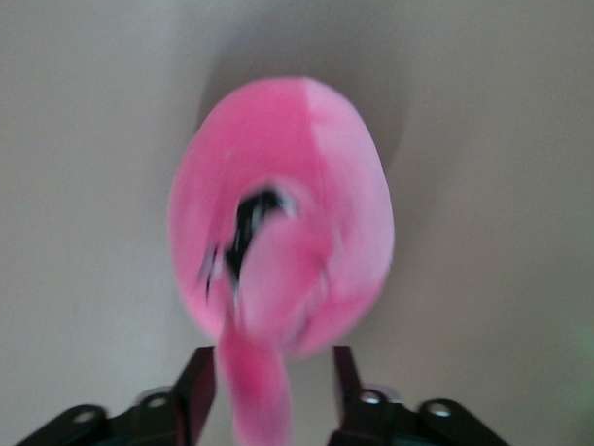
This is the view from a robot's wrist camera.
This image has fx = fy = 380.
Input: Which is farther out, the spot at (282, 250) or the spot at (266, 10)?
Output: The spot at (266, 10) lies farther out.
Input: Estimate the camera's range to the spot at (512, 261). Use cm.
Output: The depth is 38.9 centimeters.
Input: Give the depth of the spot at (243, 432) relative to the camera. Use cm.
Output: Estimated at 19.9 centimeters.
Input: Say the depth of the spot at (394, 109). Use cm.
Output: It's about 29.7 centimeters away.
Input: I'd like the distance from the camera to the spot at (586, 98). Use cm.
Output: Looks like 31.6 centimeters.
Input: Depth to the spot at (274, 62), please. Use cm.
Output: About 26.9 centimeters from the camera.
